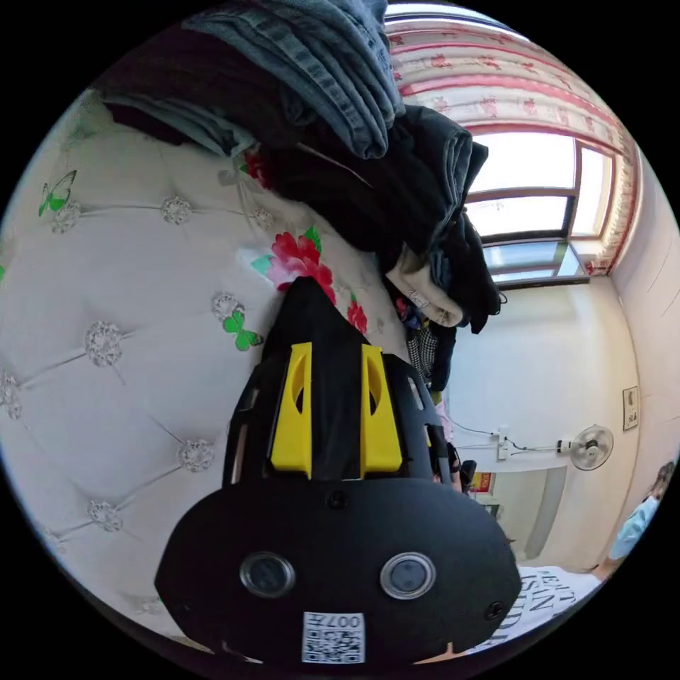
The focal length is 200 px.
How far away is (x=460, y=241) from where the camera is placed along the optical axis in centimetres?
44.9

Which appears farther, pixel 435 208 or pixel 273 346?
pixel 435 208

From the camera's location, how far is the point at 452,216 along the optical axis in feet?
1.505

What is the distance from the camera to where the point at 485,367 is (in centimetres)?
190.1

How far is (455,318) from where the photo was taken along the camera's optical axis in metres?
0.697

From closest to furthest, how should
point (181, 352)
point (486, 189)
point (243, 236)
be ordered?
point (181, 352) < point (243, 236) < point (486, 189)

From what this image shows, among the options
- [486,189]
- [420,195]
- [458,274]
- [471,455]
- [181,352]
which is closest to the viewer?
[181,352]

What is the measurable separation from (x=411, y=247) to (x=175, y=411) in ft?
2.099

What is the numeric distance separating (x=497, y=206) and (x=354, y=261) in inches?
83.85

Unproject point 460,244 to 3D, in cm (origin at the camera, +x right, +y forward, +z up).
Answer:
(31.8, 45.3, 27.6)

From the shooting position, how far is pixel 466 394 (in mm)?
1986

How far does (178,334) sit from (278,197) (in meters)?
0.297

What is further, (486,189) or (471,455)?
(471,455)

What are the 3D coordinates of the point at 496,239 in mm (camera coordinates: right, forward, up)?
(1728, 1699, 1209)

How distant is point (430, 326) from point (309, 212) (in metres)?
0.683

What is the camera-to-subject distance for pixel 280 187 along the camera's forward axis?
0.944ft

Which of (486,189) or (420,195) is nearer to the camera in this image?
(420,195)

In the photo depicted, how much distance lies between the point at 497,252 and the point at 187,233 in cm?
277.7

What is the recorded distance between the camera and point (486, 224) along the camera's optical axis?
1.628 meters

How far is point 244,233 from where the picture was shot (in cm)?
24.5

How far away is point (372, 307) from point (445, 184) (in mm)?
398

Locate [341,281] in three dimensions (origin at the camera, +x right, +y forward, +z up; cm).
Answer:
(-0.8, 46.5, 15.4)

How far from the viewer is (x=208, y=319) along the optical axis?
0.655 feet
